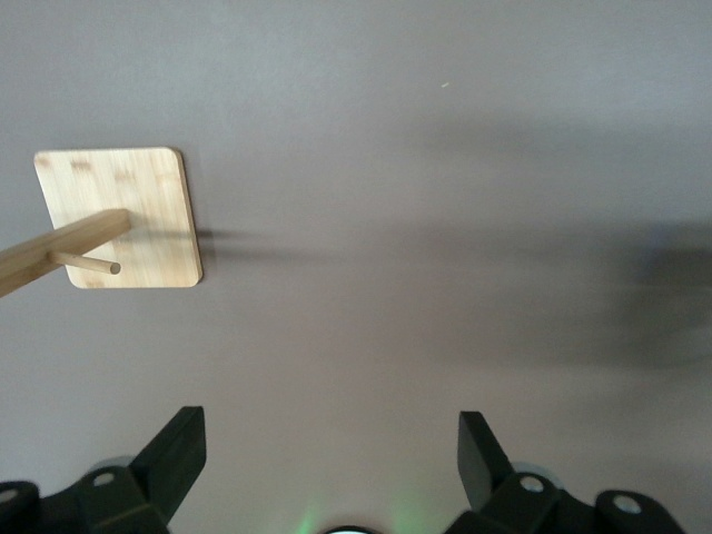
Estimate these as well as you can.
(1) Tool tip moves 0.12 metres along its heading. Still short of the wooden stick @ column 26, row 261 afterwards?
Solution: Yep
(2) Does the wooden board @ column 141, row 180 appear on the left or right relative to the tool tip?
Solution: left
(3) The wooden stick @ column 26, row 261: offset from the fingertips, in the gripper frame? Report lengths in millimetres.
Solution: 253 left / 55 up / 178 forward
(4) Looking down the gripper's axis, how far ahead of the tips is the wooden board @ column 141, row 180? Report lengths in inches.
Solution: 12.3
